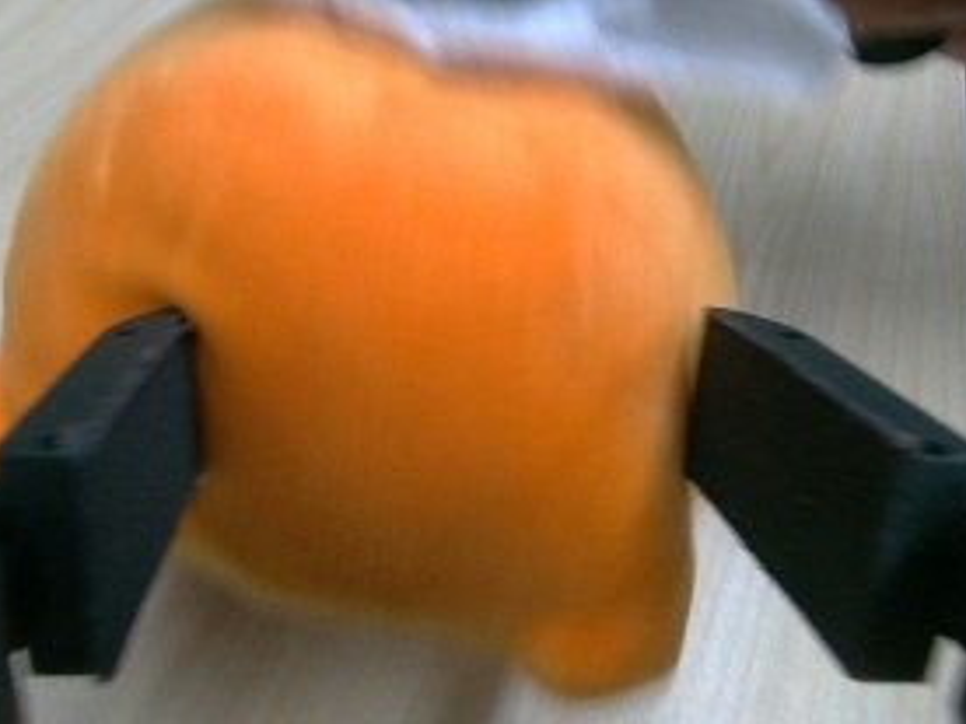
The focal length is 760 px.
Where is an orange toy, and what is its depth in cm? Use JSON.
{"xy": [372, 341], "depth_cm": 8.2}
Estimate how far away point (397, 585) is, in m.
0.092
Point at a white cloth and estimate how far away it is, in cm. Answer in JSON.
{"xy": [684, 8], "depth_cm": 11.6}
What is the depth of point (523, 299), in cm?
8.2
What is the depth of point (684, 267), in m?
0.092
